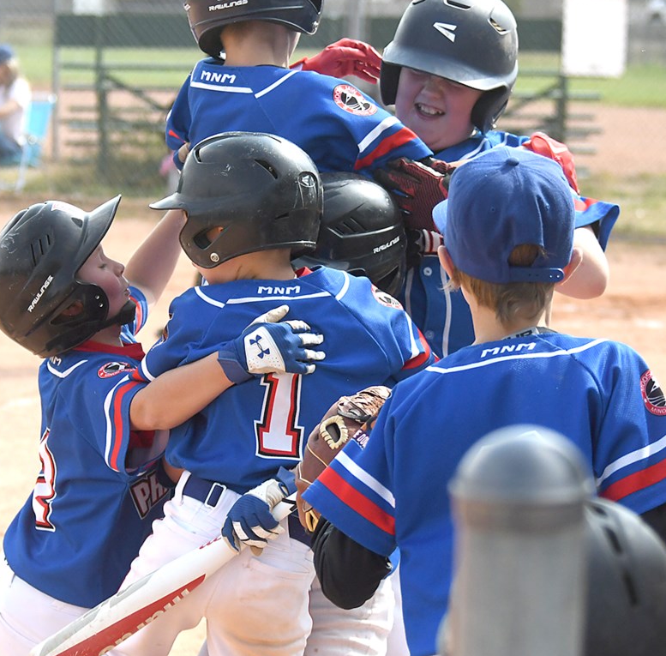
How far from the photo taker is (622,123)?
50.4m

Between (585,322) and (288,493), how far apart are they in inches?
561

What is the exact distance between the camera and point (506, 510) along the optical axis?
6.63ft

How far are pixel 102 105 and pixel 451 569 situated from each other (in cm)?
2636

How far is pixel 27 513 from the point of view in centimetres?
629

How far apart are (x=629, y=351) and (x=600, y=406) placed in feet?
0.58

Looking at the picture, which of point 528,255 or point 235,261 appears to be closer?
point 528,255

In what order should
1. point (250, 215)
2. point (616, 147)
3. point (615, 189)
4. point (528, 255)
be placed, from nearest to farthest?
point (528, 255) → point (250, 215) → point (615, 189) → point (616, 147)

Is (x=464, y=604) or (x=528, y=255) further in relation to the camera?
(x=528, y=255)

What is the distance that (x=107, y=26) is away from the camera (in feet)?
105

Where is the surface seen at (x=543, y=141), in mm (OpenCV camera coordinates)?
(516, -459, 6160)

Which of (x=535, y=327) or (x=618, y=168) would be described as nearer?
(x=535, y=327)

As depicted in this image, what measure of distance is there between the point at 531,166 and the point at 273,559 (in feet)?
4.27

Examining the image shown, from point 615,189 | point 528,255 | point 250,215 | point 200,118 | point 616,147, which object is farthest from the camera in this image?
point 616,147

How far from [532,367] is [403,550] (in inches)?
16.6

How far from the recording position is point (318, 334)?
5.43 m

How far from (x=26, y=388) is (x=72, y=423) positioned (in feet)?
31.8

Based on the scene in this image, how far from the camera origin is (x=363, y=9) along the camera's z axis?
82.8 ft

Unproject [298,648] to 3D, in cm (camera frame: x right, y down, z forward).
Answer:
(-8, 70, 551)

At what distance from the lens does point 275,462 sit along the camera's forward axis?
5444 millimetres

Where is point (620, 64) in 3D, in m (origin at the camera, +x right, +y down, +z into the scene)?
(3.36, -3.08, 29.30)

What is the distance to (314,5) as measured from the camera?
6402 mm

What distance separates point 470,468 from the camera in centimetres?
209
